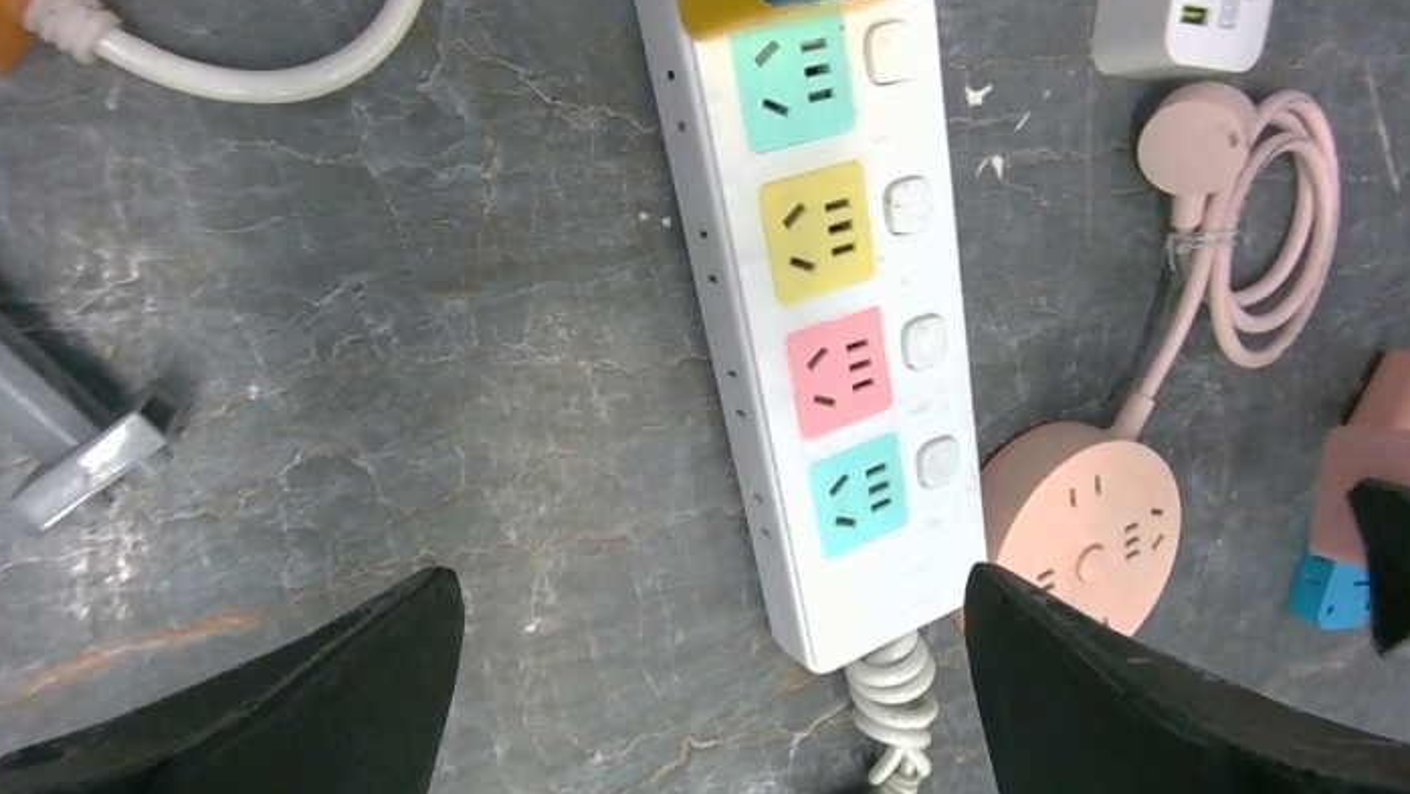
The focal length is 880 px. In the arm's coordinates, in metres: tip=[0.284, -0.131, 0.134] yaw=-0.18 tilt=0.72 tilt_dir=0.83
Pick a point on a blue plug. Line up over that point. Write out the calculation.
Blue plug: pixel (1334, 594)
Spot straight below the gripper: (532, 430)
Error right in the picture ≈ 0.412 m
Error up in the picture ≈ -0.133 m
Picture right, in the arm's axes = (cos(yaw), sin(yaw)) = (cos(-0.18), sin(-0.18)) = (0.984, -0.179)
Picture up, in the arm's axes = (-sin(yaw), cos(yaw)) = (0.179, 0.984)
Move = error right * picture right + error up * picture up = 0.412 * (0.984, -0.179) + (-0.133) * (0.179, 0.984) = (0.382, -0.205) m
New position = tip + move = (0.284, -0.131) + (0.382, -0.205) = (0.666, -0.336) m
Length of the move = sqrt(0.382^2 + (-0.205)^2) = 0.434 m
Lined up already (within 0.02 m)? 0.434 >= 0.02, so no
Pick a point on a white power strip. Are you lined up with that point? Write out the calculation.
White power strip: pixel (798, 100)
Spot straight below the gripper: (532, 430)
Error right in the picture ≈ 0.070 m
Error up in the picture ≈ 0.090 m
Picture right, in the arm's axes = (cos(yaw), sin(yaw)) = (cos(-0.18), sin(-0.18)) = (0.984, -0.179)
Picture up, in the arm's axes = (-sin(yaw), cos(yaw)) = (0.179, 0.984)
Move = error right * picture right + error up * picture up = 0.070 * (0.984, -0.179) + 0.090 * (0.179, 0.984) = (0.085, 0.076) m
New position = tip + move = (0.284, -0.131) + (0.085, 0.076) = (0.369, -0.055) m
Length of the move = sqrt(0.085^2 + 0.076^2) = 0.114 m
Lined up (within 0.02 m)? 0.114 >= 0.02, so no
